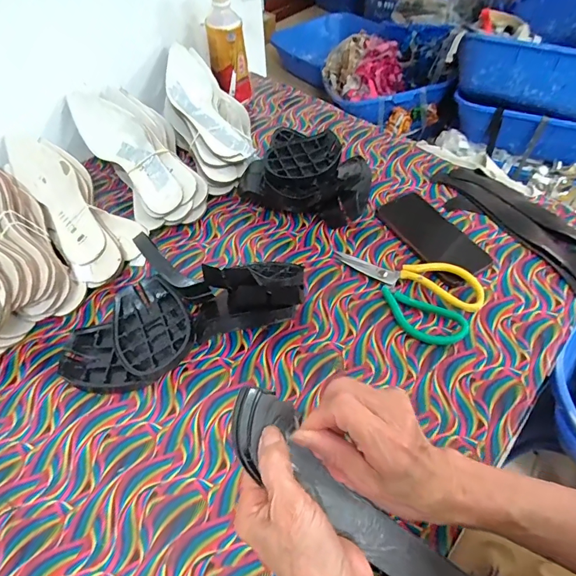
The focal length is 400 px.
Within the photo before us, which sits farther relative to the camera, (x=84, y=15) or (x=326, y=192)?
(x=84, y=15)

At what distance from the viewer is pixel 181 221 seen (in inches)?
23.24

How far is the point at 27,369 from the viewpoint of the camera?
0.465 m

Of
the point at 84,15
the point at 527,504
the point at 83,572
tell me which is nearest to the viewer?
the point at 527,504

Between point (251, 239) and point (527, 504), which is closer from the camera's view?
point (527, 504)

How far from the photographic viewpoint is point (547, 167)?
162.2 centimetres

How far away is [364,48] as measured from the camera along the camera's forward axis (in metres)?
1.863

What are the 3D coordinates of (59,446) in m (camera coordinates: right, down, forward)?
(-0.234, 0.162, 0.412)

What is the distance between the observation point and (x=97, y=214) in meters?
0.576

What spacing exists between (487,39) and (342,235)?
1.429m

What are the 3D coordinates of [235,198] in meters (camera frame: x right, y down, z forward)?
(-0.083, -0.142, 0.638)

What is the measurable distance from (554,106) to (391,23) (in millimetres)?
1272

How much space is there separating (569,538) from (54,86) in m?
0.901

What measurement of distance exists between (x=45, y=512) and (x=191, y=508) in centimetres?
13.7

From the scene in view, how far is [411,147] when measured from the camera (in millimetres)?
708

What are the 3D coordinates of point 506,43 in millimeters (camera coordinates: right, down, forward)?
(830, -928, 1527)

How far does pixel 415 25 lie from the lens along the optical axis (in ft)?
7.488

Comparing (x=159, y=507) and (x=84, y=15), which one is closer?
(x=159, y=507)

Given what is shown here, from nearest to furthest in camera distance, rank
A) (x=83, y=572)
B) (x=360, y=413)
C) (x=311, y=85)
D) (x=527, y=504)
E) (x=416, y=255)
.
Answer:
(x=360, y=413)
(x=527, y=504)
(x=83, y=572)
(x=416, y=255)
(x=311, y=85)

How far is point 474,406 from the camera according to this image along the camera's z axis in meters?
0.421

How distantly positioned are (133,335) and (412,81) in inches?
79.54

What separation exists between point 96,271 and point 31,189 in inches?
7.54

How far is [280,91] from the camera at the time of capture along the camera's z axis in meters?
0.829
